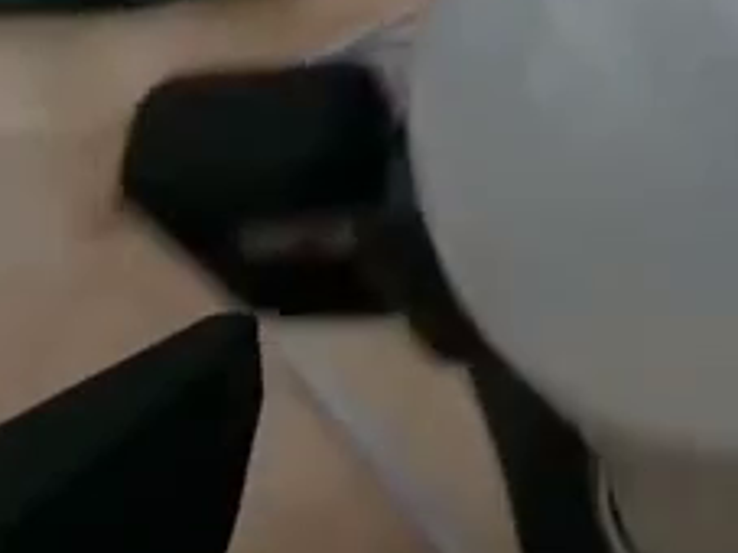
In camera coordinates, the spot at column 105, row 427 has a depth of 85 millimetres.
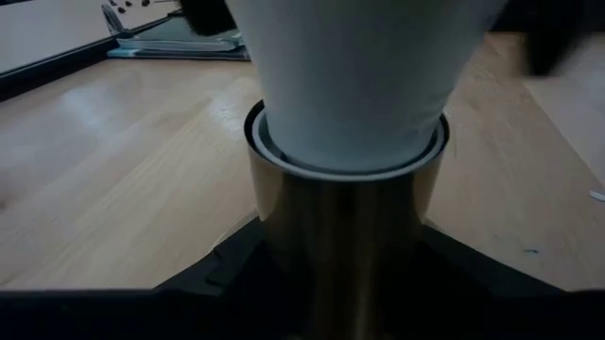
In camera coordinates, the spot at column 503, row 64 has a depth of 308 millimetres.
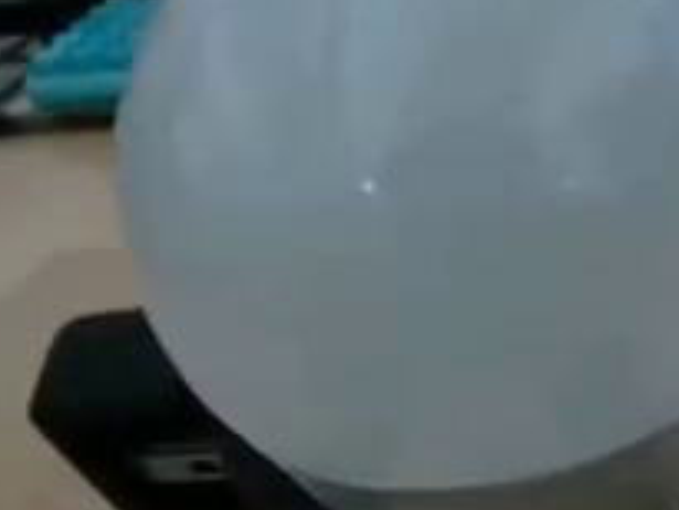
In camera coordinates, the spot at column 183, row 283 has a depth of 84 millimetres.
